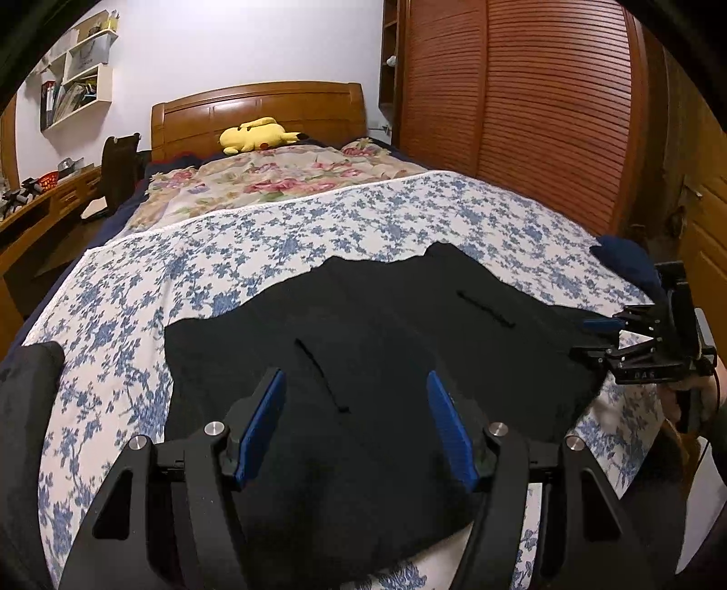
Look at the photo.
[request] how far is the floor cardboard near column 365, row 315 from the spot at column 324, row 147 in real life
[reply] I can't tell, because I don't see any floor cardboard.
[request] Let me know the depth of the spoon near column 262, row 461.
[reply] There isn't a spoon in this view.
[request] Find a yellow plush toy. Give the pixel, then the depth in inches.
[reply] column 256, row 134, 50.5 inches
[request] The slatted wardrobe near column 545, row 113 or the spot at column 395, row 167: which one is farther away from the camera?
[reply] The spot at column 395, row 167 is farther.
